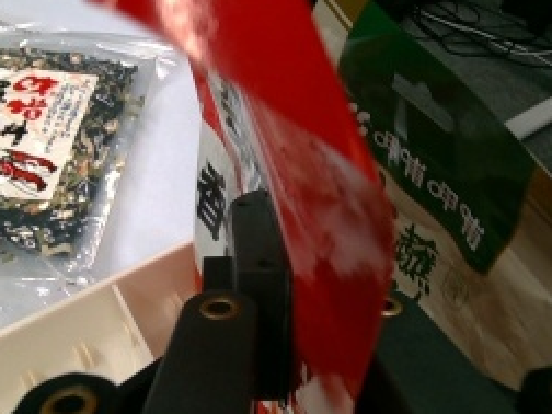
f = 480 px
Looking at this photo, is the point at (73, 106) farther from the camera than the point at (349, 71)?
yes
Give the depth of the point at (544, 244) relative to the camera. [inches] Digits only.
4.2
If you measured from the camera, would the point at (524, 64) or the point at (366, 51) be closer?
point at (366, 51)
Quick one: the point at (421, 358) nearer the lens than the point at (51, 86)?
yes
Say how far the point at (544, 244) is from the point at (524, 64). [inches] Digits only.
72.7
